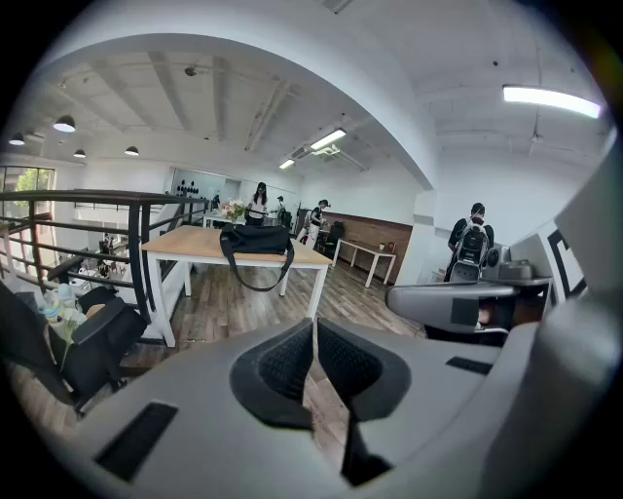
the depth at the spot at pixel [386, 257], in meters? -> 3.14 metres
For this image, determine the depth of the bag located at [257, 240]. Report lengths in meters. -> 0.86 metres
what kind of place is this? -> it looks like an open, loft-style office or workspace with white walls and a few people around.
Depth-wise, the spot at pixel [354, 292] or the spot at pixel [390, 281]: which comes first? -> the spot at pixel [354, 292]
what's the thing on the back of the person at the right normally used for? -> it's a backpack, used for carrying your stuff around.
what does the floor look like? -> wood planks with a visible grain
